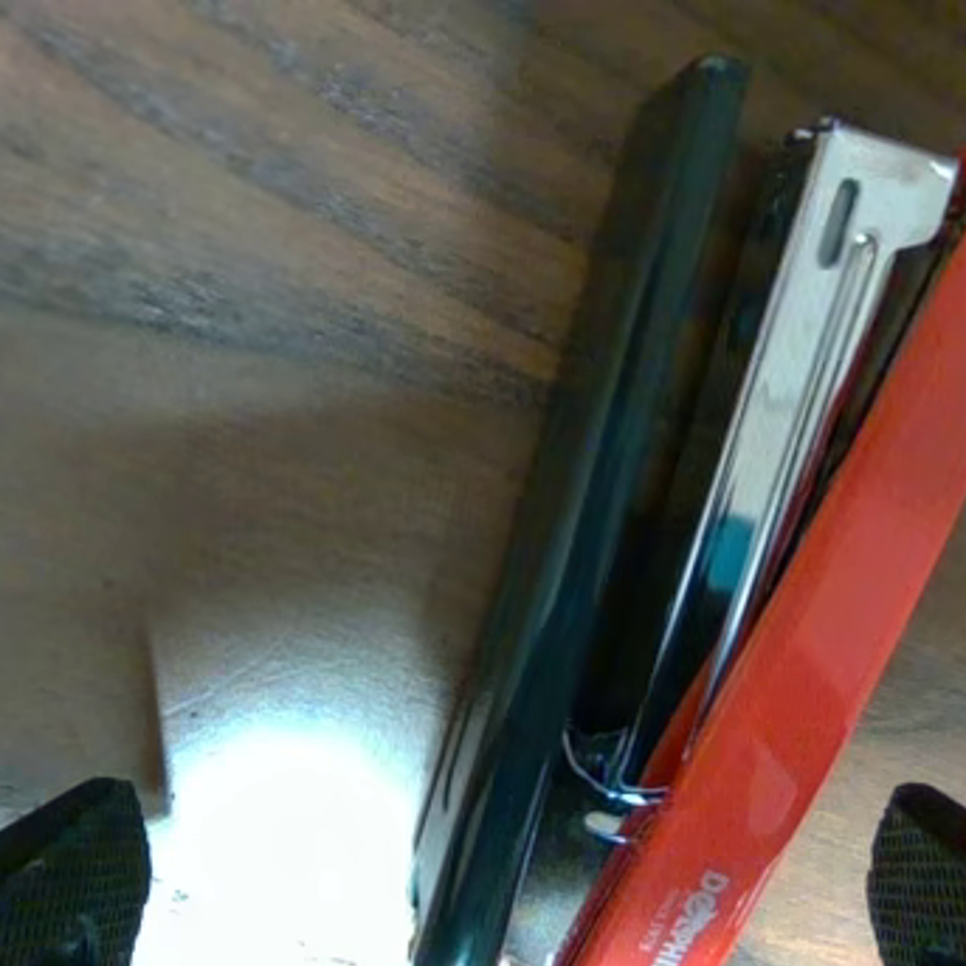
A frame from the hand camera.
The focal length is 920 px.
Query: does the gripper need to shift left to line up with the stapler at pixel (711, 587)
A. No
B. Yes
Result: A. No
